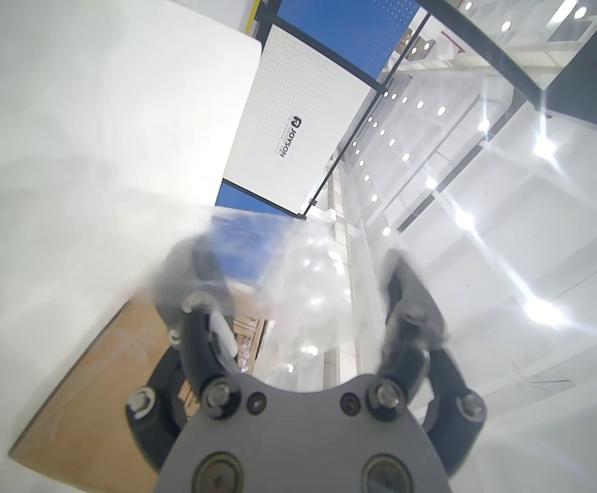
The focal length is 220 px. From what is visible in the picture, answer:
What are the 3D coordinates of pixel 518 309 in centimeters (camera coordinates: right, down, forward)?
(409.7, 120.7, 402.9)

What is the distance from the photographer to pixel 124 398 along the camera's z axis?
19.5cm

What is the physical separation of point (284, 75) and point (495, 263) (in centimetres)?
533.0

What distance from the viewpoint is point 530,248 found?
13.379 ft

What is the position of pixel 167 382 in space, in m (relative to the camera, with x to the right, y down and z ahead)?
(-0.050, 0.050, 0.079)

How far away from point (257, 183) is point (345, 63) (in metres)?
1.380

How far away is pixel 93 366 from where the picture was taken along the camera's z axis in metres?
0.199

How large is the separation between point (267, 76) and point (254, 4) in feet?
1.563

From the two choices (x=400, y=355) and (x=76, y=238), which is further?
(x=76, y=238)

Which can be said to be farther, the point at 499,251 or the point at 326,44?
the point at 499,251

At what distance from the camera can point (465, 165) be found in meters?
5.600

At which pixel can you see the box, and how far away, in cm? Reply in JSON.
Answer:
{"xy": [94, 397], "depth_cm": 18.4}

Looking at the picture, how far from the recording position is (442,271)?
18.077ft

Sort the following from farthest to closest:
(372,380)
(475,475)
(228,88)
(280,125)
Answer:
(475,475)
(280,125)
(228,88)
(372,380)

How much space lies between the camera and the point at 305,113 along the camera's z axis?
2.028m

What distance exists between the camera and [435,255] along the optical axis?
5768mm

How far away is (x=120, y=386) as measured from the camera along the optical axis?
0.654ft

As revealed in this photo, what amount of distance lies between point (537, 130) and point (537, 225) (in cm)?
206.9
